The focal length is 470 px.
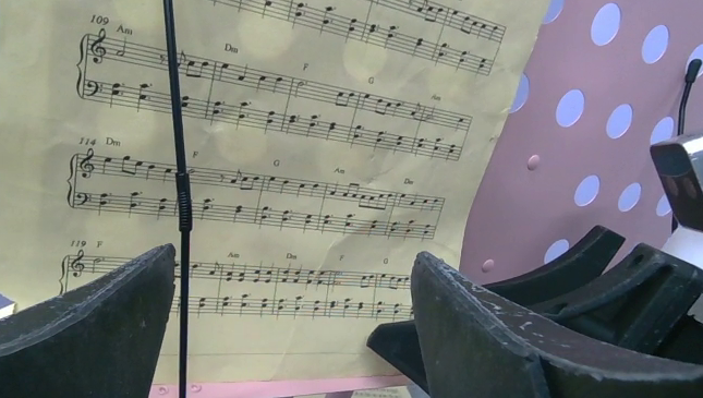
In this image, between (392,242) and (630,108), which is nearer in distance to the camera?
(392,242)

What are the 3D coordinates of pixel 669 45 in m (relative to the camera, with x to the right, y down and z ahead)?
(0.175, -0.085, 0.273)

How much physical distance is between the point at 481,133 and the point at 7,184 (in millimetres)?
203

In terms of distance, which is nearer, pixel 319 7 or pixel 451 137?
pixel 319 7

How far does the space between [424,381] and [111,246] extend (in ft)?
0.471

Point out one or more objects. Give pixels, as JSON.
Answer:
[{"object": "thin black wire clip", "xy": [179, 156]}]

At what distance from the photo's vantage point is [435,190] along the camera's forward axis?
0.785ft

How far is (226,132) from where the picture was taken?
0.180 m

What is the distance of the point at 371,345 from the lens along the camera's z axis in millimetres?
223

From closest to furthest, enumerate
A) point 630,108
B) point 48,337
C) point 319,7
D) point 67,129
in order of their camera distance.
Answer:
point 48,337
point 67,129
point 319,7
point 630,108

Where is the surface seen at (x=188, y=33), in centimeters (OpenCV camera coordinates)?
(-5.7, -5.8, 15.9)

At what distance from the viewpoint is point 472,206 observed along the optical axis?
0.843 feet

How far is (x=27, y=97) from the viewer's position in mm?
145

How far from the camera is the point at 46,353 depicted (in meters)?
0.073

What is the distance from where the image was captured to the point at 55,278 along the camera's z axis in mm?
168

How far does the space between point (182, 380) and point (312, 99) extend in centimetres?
12.8

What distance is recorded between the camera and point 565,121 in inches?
10.27

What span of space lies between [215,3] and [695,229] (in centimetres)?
21.6
